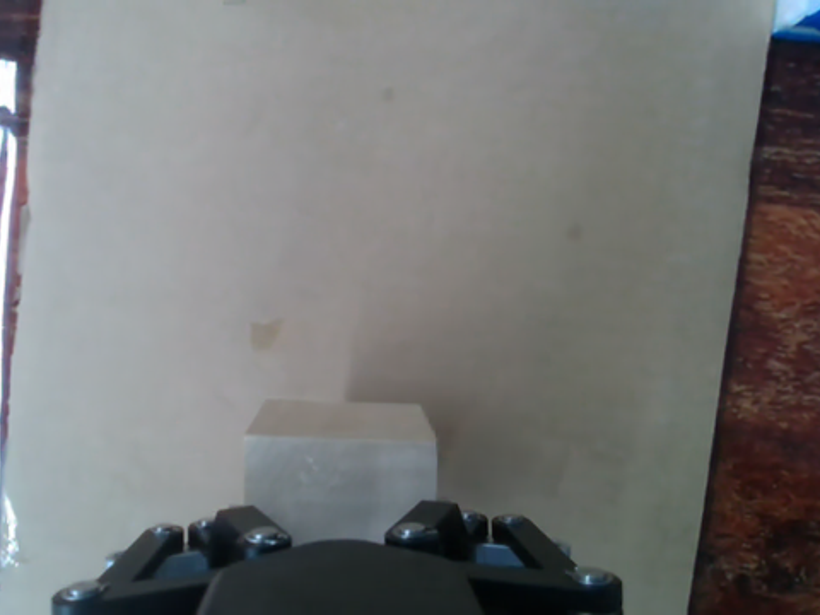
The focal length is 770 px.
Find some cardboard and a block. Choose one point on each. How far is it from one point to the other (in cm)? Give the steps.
Cardboard: pixel (486, 204), depth ≈ 31.1 cm
Block: pixel (339, 470), depth ≈ 18.2 cm
Difference across the image ≈ 9.7 cm
Depth difference = 31.1 − 18.2 = 12.9 cm
Distance = √(difference across the image² + depth difference²) = √(9.7² + 12.9²) = 16.1 cm
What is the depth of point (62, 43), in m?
0.317
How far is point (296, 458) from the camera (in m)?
0.183
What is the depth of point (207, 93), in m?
0.313
